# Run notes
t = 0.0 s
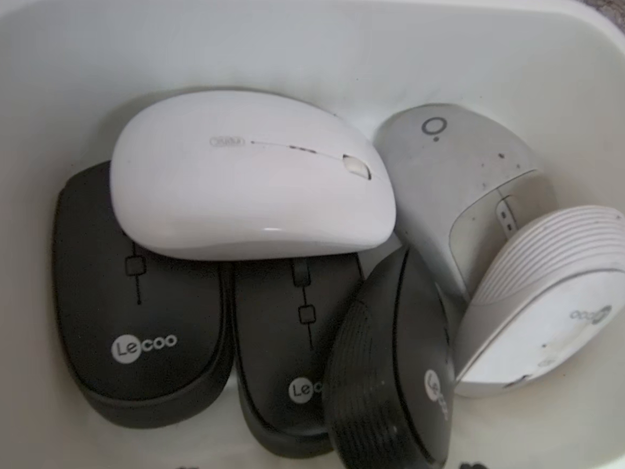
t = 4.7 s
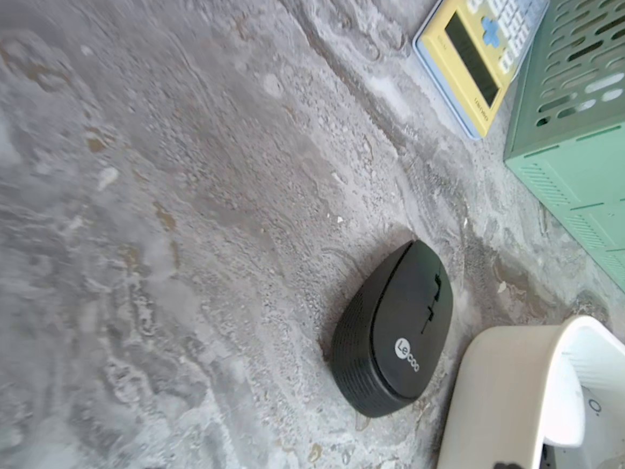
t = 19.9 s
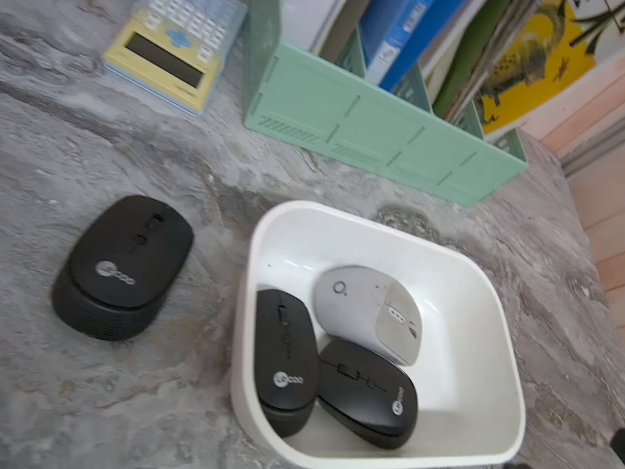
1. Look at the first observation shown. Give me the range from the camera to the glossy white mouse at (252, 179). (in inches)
4.8
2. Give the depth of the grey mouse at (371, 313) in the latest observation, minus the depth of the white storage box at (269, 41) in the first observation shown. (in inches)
6.8
